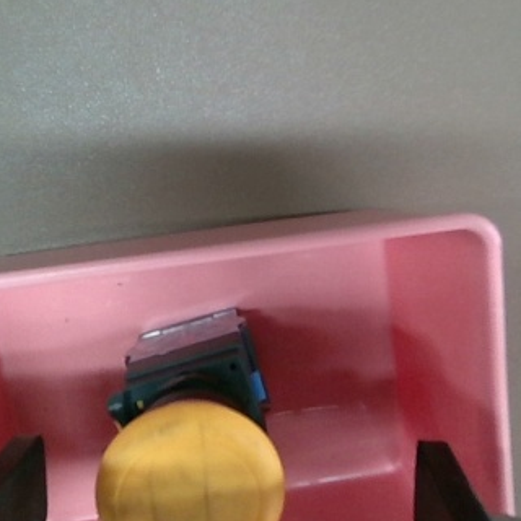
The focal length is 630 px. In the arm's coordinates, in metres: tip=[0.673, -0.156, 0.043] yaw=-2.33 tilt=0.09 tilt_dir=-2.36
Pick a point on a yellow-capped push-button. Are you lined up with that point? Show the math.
Yellow-capped push-button: pixel (189, 490)
Spot straight below the gripper: (236, 456)
Error right in the picture ≈ -0.010 m
Error up in the picture ≈ 0.014 m (measured in the arm's xy plane; from this camera angle, the point appears below the landing spot)
Picture right, in the arm's axes = (cos(yaw), sin(yaw)) = (cos(-2.33), sin(-2.33)) = (-0.688, -0.725)
Picture up, in the arm's axes = (-sin(yaw), cos(yaw)) = (0.725, -0.688)
Move = error right × picture right + error up × picture up = -0.010 × (-0.688, -0.725) + 0.014 × (0.725, -0.688) = (0.017, -0.002) m
Goal = tip + move = (0.673, -0.156) + (0.017, -0.002) = (0.690, -0.158) m
Distance to move = √(0.017² + (-0.002)²) = 0.017 m
Lined up (within 0.02 m)? 0.017 < 0.02, so yes
